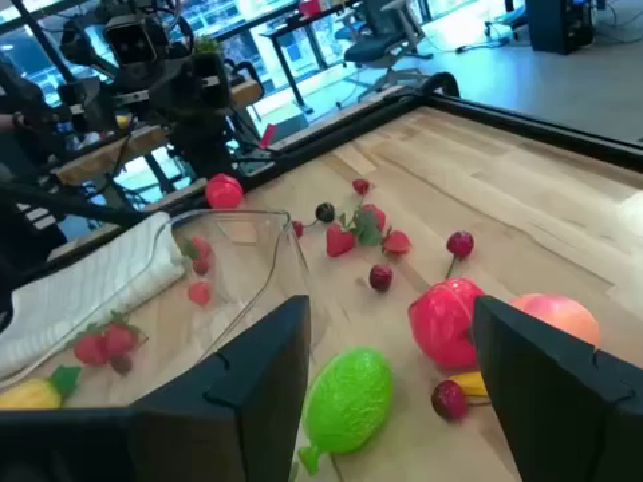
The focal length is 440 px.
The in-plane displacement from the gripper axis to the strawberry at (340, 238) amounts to 32 mm left and 108 mm down.
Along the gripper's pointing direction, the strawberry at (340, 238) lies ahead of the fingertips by 335 mm.
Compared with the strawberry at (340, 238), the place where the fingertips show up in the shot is lower.
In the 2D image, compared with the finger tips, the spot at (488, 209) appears higher.
